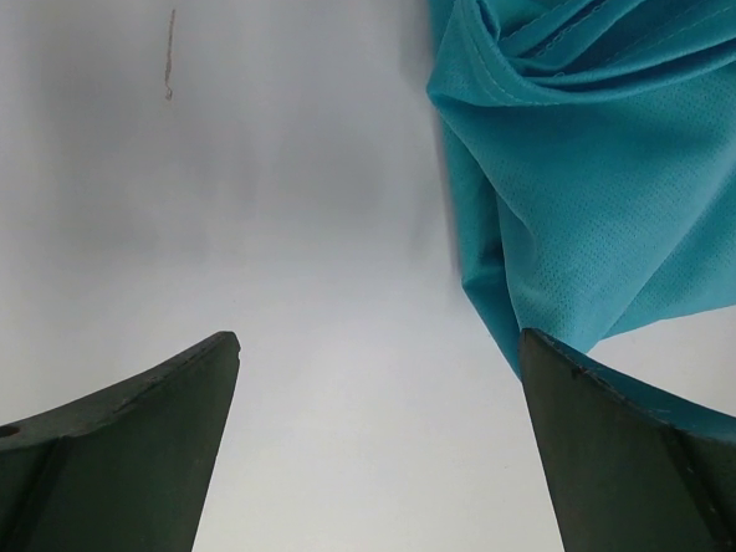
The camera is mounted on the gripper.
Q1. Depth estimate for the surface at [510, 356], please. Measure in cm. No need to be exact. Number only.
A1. 19

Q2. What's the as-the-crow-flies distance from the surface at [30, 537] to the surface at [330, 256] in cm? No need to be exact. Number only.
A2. 13

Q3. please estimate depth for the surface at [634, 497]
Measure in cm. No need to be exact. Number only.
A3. 8

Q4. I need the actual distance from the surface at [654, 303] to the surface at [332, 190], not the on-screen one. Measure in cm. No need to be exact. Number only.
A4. 14

